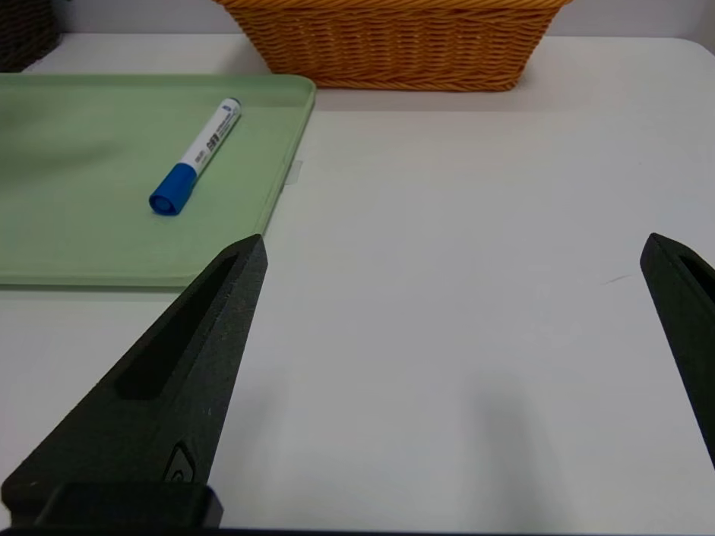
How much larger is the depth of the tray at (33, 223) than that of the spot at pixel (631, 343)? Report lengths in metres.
Roughly 0.102 m
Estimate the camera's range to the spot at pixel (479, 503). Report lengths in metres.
Roughly 0.176 m
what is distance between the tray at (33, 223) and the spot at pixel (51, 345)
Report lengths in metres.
Roughly 0.112 m
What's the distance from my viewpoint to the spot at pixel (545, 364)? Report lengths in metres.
Roughly 0.218 m
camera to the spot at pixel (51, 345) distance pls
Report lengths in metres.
Roughly 0.250 m
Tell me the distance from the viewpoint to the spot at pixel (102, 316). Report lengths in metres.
Roughly 0.262 m
